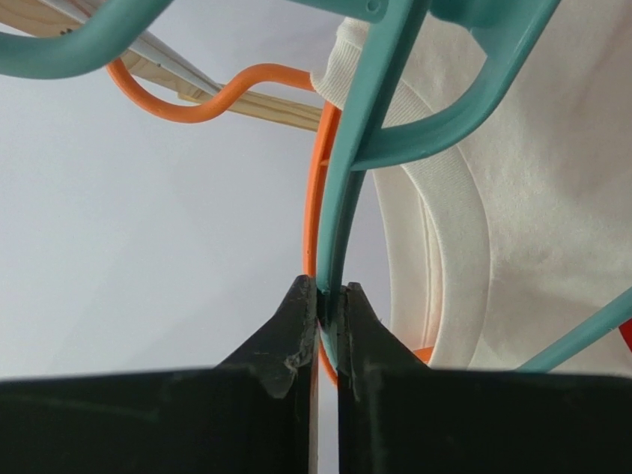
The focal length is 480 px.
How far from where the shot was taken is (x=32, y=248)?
709 millimetres

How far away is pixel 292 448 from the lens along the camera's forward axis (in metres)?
0.054

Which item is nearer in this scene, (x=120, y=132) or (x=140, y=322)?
(x=120, y=132)

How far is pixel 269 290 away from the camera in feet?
2.290

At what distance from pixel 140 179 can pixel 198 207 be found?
80 millimetres

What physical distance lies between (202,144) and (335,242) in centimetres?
50.4

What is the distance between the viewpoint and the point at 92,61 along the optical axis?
95 millimetres

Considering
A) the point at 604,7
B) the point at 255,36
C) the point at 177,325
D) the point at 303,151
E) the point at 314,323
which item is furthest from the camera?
the point at 177,325

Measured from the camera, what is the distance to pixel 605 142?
0.630ft

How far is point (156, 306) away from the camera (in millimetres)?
737

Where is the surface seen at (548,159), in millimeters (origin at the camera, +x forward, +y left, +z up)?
(192, -95, 32)

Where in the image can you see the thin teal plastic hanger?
[354,171]

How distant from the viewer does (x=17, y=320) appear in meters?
0.788

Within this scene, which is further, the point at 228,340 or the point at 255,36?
the point at 228,340

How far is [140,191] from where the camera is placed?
63.9cm

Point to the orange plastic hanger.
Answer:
(189, 115)

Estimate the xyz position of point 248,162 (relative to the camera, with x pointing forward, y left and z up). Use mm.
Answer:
(598, 83, 92)

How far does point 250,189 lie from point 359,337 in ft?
1.752

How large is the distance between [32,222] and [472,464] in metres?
0.773
